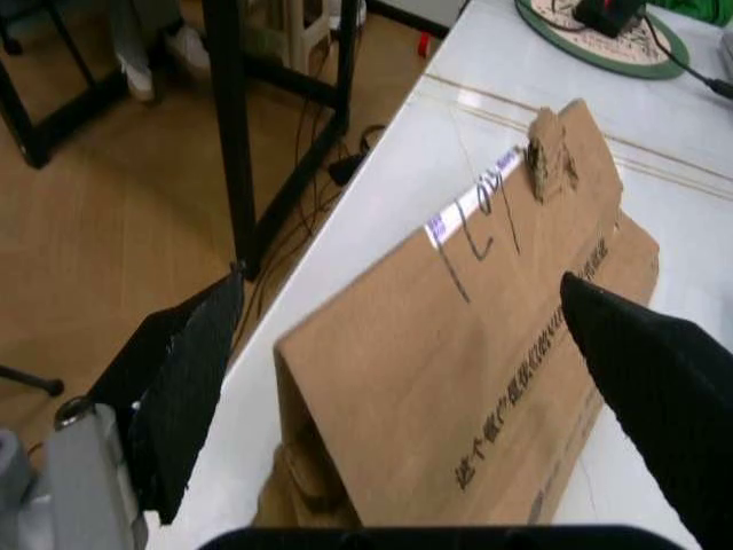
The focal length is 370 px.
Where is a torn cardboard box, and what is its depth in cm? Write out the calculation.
Position in the image: (439, 395)
Opposite edges: (378, 263), (563, 488)
Span in the image = sqrt((563 - 378)^2 + (488 - 263)^2) = 291 px
Real span ≈ 10.2 cm
Distance from the camera = focal length * real span / span in the image = 370 * 10.2 / 291 = 13.0 cm
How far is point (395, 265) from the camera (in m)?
0.12
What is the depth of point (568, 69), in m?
0.39
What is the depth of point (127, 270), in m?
1.15
